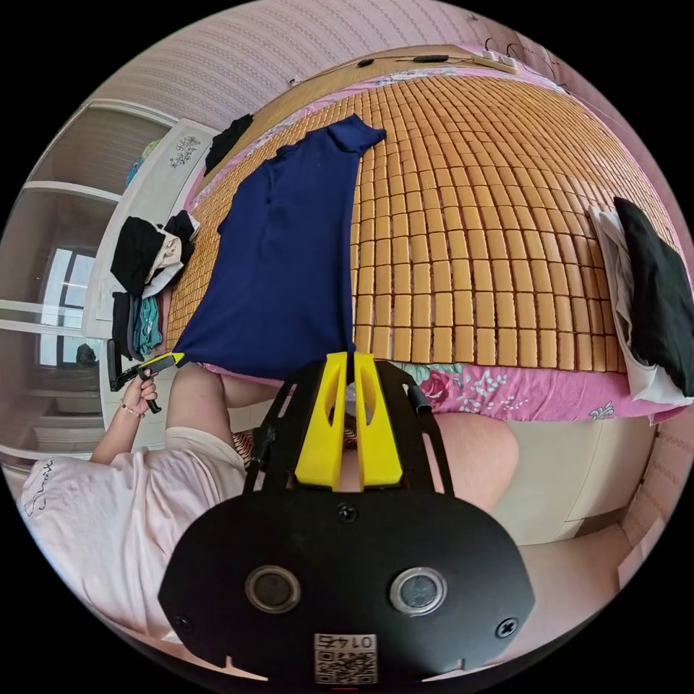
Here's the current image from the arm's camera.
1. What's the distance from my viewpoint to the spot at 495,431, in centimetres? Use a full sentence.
The distance from the camera to the spot at 495,431 is 18.5cm.
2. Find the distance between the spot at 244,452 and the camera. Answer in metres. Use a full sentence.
Along the camera's viewing axis, the spot at 244,452 is 0.418m out.
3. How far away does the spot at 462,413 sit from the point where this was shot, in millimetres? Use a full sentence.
Measured from the camera, the spot at 462,413 is 213mm away.
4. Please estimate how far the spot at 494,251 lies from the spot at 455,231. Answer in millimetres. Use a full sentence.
The real-world distance between the spot at 494,251 and the spot at 455,231 is approximately 53mm.
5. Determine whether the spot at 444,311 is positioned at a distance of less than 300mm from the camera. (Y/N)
Y
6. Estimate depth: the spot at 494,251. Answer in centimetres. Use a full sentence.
Measured from the camera, the spot at 494,251 is 18.3cm away.
